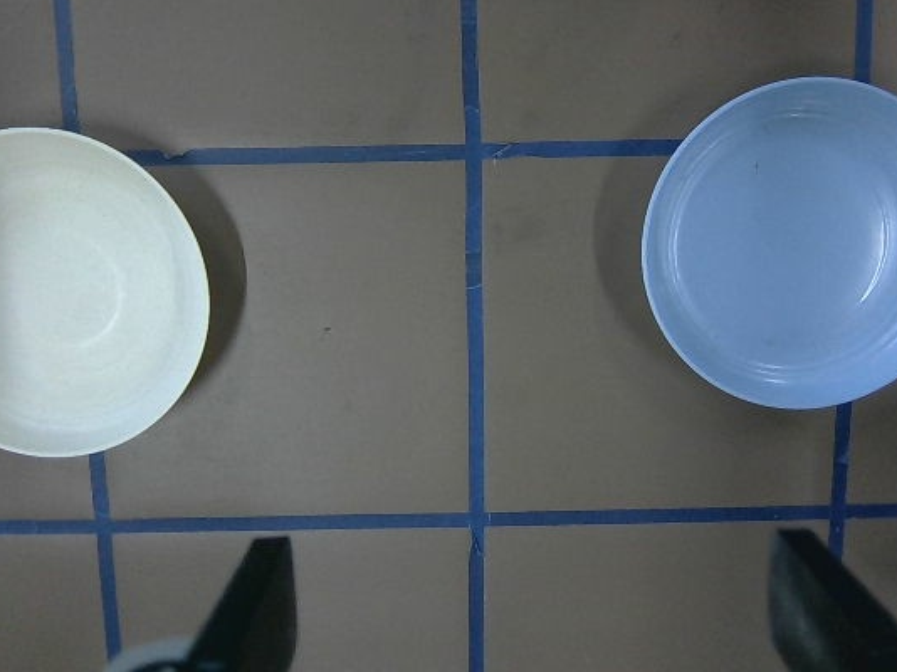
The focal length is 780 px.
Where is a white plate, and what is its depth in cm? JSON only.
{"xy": [68, 281], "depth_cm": 48.9}
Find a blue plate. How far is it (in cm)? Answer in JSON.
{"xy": [807, 242], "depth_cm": 48.8}
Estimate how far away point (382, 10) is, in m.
0.473
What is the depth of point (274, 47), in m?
0.475
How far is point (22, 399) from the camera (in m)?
0.496
